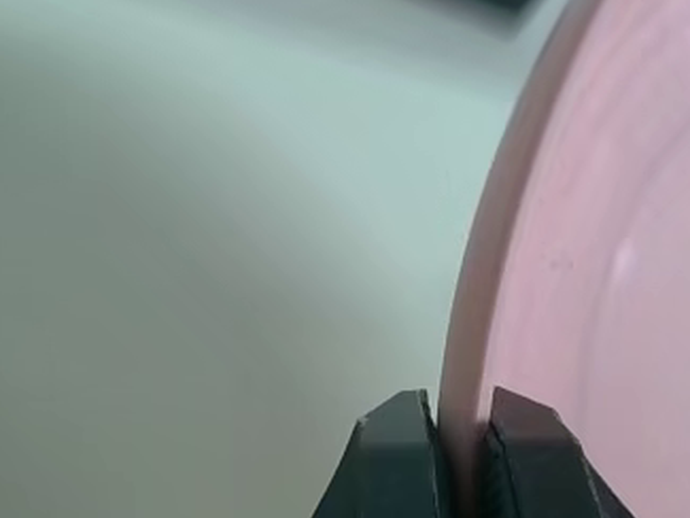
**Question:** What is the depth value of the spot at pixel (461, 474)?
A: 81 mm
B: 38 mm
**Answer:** A: 81 mm

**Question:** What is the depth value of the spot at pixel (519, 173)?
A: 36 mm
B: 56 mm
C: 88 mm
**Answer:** C: 88 mm

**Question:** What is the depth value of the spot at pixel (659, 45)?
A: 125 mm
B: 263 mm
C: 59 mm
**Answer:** A: 125 mm

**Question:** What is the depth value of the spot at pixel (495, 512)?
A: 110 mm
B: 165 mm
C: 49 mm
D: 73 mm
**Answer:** D: 73 mm

